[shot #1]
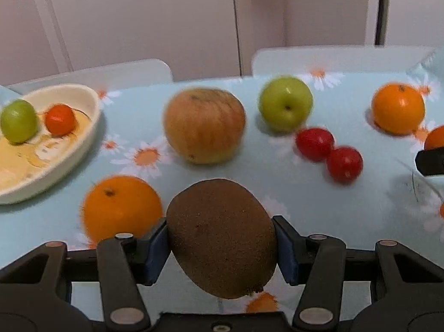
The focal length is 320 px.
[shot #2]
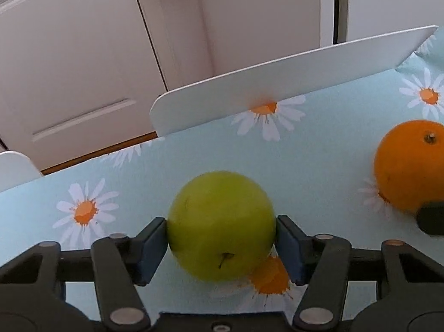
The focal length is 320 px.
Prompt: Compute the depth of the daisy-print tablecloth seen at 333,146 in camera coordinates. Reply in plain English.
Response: The camera is 213 millimeters from the daisy-print tablecloth seen at 333,146.

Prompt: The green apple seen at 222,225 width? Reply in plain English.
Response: About 48 millimeters, judging by the image.

